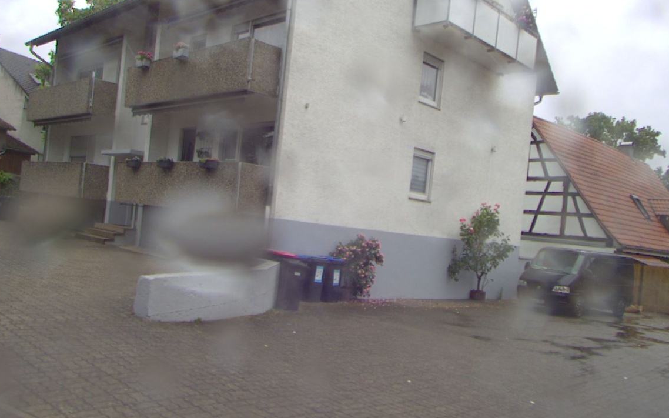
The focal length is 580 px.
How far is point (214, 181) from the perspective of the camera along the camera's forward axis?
13698 millimetres

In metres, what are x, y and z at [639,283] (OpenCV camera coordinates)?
(12.71, 2.97, 24.15)

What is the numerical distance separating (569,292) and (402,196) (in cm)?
603

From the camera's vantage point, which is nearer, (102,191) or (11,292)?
(11,292)

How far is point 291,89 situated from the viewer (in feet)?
44.9

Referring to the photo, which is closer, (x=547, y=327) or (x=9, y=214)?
(x=547, y=327)

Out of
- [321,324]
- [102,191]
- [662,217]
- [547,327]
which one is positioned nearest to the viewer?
[321,324]

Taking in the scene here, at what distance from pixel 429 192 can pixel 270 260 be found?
7.30m

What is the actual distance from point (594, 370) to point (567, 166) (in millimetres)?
19513

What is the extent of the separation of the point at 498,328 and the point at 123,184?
1120cm

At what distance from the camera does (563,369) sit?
921 centimetres

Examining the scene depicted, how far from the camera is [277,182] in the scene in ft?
44.6

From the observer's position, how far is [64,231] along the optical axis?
72.8ft

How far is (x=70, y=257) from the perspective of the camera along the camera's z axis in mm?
12708

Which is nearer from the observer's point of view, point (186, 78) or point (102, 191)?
point (186, 78)

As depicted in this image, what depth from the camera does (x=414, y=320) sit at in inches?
515

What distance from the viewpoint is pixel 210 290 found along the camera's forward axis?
8053mm

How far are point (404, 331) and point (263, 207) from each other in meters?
4.68

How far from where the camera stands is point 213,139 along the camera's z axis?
1675cm

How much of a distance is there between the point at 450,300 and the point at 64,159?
17.1m

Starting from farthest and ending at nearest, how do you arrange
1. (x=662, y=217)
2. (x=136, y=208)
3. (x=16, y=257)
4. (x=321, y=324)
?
(x=662, y=217), (x=136, y=208), (x=16, y=257), (x=321, y=324)

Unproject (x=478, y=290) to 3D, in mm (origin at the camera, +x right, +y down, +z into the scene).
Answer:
(4898, 2663, 19731)

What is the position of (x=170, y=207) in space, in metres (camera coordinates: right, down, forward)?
(-4.23, -0.04, 14.98)
